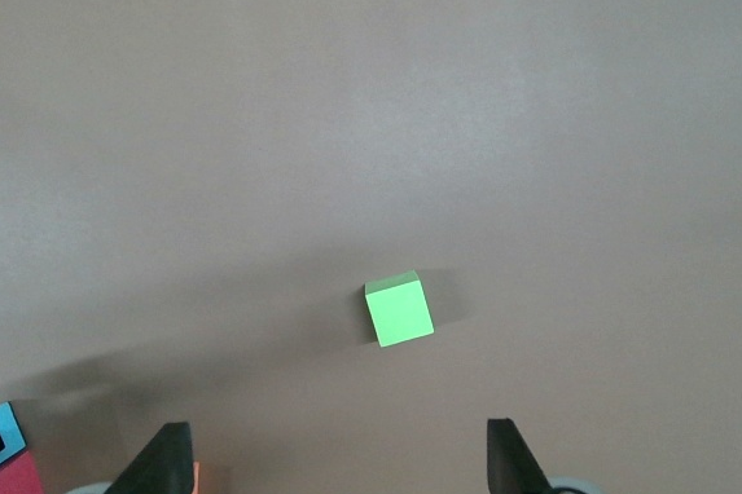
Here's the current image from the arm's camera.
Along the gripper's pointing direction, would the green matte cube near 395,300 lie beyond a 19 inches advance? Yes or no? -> no
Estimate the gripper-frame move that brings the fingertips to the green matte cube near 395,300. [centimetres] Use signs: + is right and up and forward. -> 3.7, -4.2, 36.9
